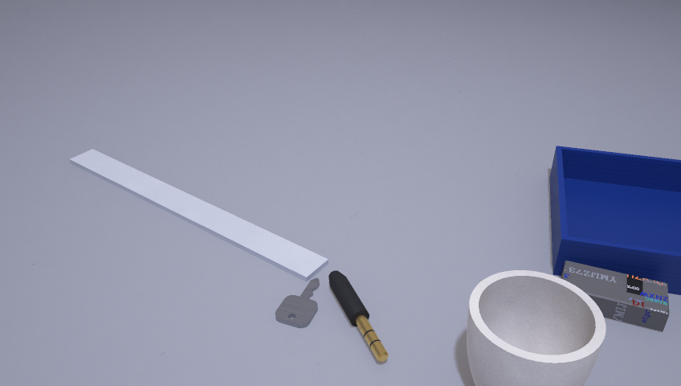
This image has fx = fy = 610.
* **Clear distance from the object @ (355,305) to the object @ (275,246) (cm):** 1.2
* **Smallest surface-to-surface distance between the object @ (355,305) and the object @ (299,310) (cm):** 0.6
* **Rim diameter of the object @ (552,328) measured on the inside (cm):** 5.0
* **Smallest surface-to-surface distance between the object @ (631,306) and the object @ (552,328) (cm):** 4.1
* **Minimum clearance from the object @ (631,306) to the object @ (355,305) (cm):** 10.5
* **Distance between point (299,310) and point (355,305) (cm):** 3.2
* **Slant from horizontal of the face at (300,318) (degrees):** 0
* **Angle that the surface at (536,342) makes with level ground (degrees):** 74
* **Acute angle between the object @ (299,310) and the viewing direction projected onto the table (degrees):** 22
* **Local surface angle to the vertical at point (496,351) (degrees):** 0
